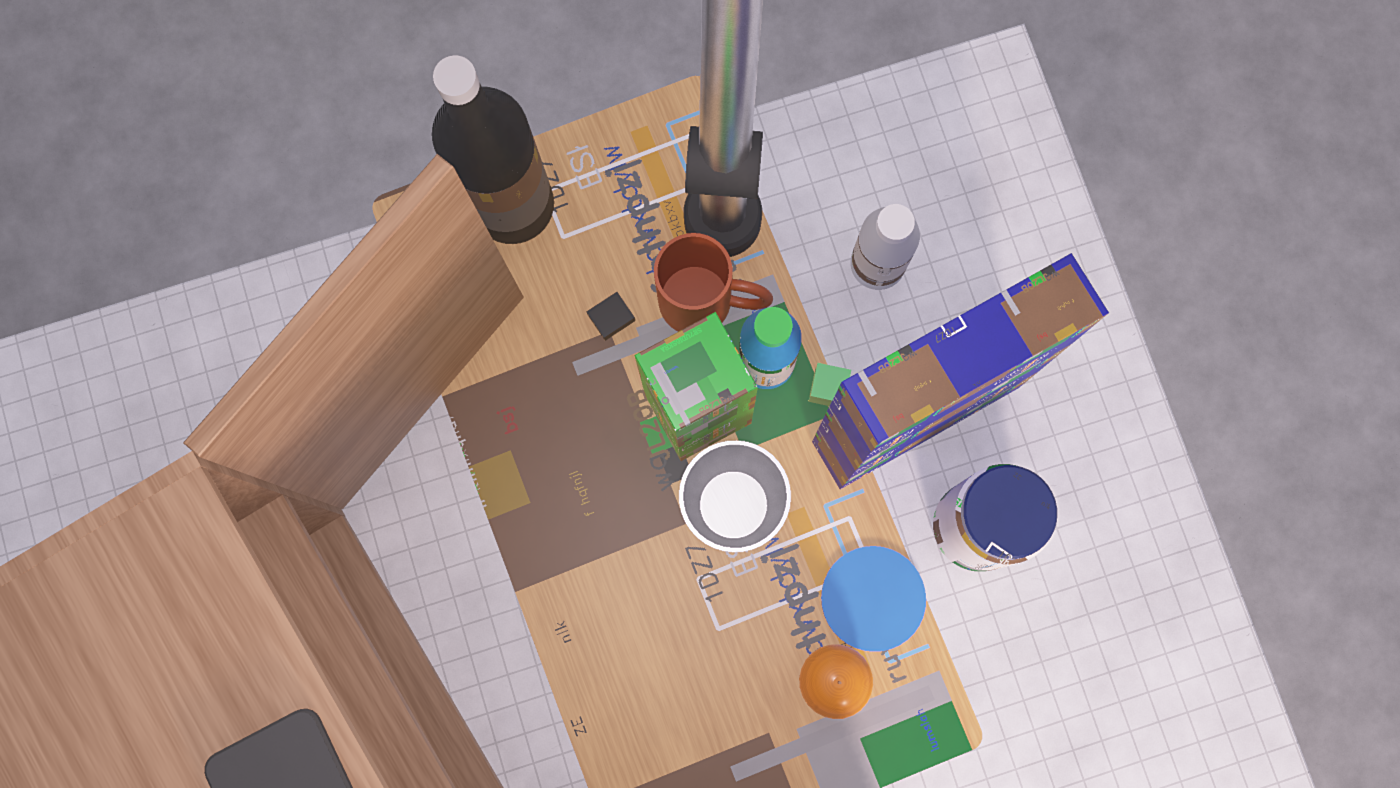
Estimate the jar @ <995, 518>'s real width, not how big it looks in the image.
0.08 m

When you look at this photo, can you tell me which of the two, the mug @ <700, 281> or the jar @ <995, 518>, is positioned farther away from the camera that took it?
The mug

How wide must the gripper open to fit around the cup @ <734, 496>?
0.09 m

